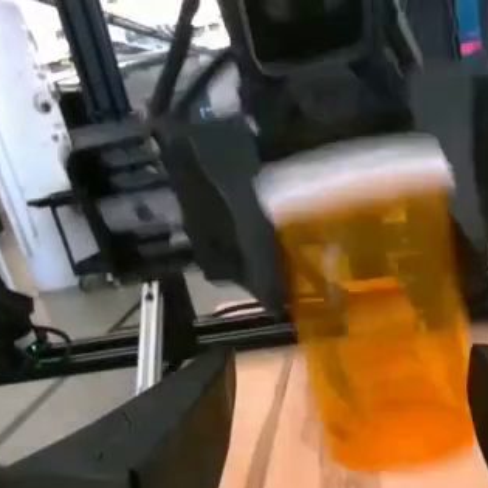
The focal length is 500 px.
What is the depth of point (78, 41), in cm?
50.8
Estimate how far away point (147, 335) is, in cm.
57.0
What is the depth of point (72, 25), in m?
0.503
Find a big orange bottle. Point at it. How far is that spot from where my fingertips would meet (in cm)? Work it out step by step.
Where the fingertips would meet: at (353, 366), depth ≈ 10.9 cm
Big orange bottle: at (352, 195), depth ≈ 11.9 cm
Ahead = object depth - fingertip depth = 11.9 - 10.9 = 1.0 cm
Right of the fingertips ≈ 0.1 cm
Down from the fingertips ≈ -3.9 cm
Total distance = sqrt(ahead^2 + right^2 + down^2) = sqrt(1.0^2 + 0.1^2 + (-3.9)^2) = 4.0 cm
